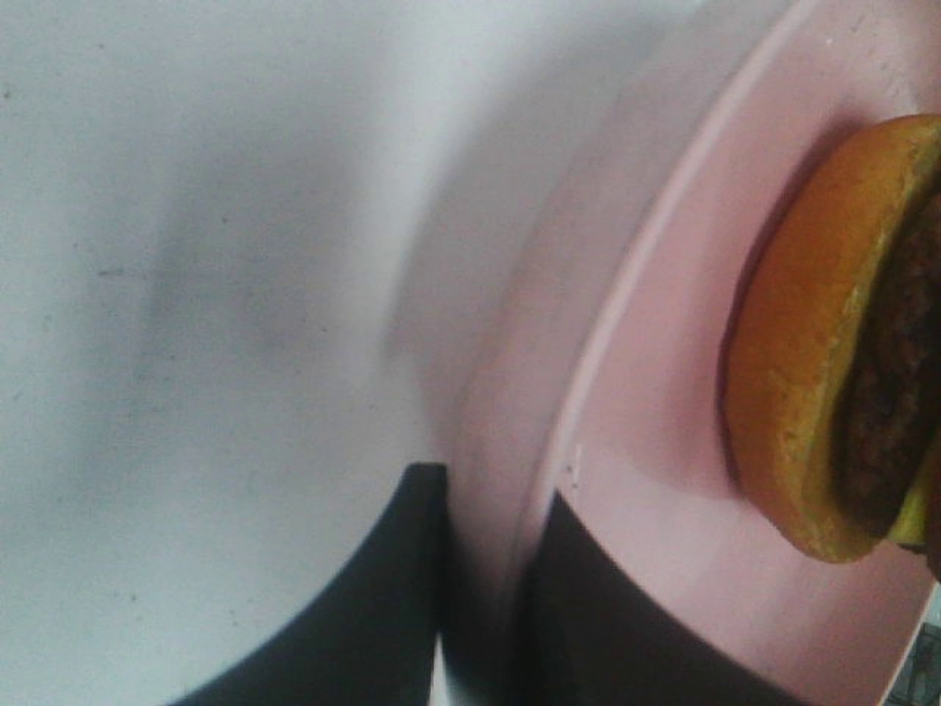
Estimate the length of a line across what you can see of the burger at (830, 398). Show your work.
Physical size: about 7.9 cm
Endpoints: (830, 152), (830, 562)
Apparent size = 562 - 152 = 410 px
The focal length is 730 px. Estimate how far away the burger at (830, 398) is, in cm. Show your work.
Distance from the camera = focal length * physical size / apparent size = 730 * 7.9 / 410 = 14.1 cm
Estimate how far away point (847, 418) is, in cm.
13.7
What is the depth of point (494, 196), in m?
0.178
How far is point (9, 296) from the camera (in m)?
0.119
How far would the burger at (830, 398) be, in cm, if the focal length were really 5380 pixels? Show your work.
Distance from the camera = focal length * physical size / apparent size = 5380 * 7.9 / 410 = 103.7 cm
